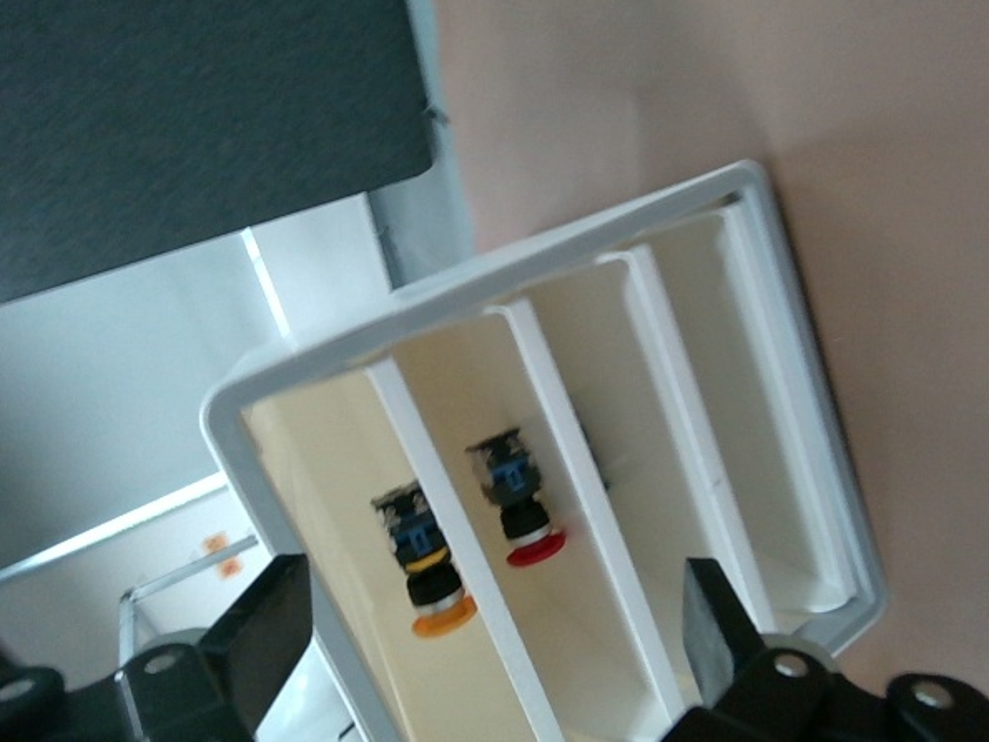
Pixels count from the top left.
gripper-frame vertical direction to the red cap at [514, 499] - down
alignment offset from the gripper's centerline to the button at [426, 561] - left 0.047 m and down 0.062 m
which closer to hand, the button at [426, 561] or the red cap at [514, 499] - the button
